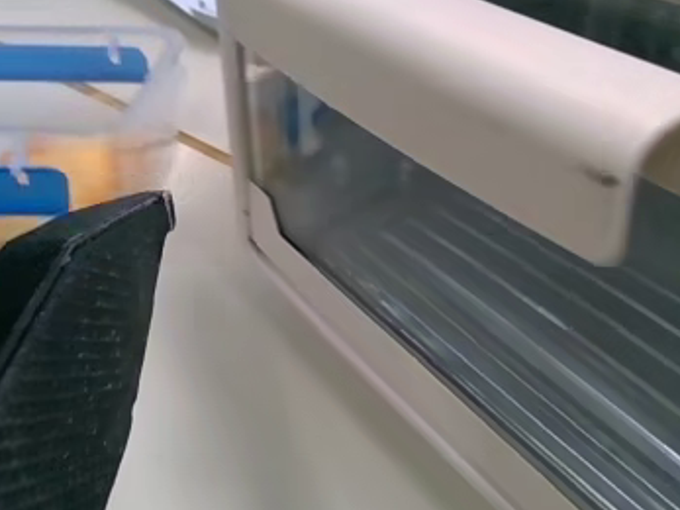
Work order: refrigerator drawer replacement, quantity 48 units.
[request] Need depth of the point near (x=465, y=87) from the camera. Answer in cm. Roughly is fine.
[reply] 13
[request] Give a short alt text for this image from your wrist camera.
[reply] A dark gripper finger near a clear, pale-framed bin and a blue-clipped container on a white surface.
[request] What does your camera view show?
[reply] A black gripper finger reaches in beside a pale-framed, clear-sided bin or drawer with a ridged base, with a clear container with blue clips and something orange in it at the upper left.
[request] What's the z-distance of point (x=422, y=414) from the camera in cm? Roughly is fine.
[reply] 24
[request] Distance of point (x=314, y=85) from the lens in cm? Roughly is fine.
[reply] 18
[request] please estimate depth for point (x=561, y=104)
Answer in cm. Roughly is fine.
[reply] 11
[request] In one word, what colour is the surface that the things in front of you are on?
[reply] White
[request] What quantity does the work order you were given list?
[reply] The work order lists 48 units.
